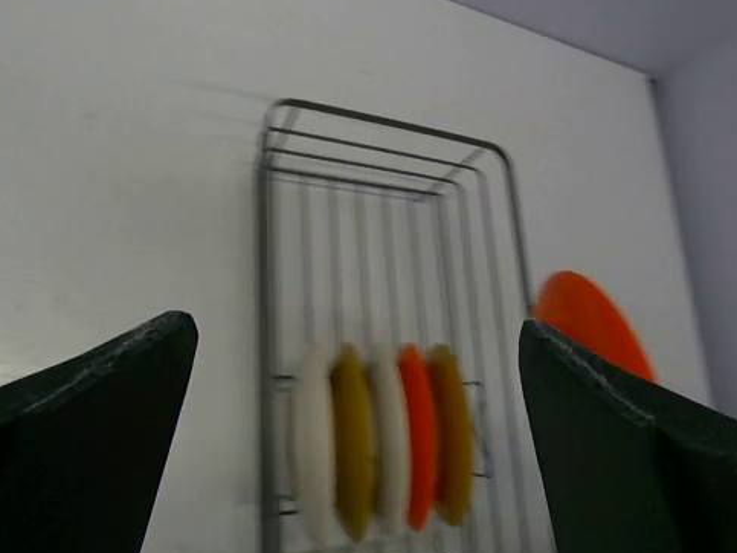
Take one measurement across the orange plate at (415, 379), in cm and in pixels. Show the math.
Actual span ≈ 13.0 cm
Edge pixels: (414, 345), (425, 524)
Apparent span = √((425 − 414)² + (524 − 345)²) = 179 px
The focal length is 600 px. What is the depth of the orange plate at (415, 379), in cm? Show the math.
Distance = focal length × actual span / apparent span = 600 × 13.0 / 179 = 43.6 cm
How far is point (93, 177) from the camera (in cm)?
49.3
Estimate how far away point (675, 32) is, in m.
0.865
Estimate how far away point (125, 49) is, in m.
0.536
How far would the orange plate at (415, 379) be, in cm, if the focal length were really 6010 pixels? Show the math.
Distance = focal length × actual span / apparent span = 6010 × 13.0 / 179 = 436.5 cm
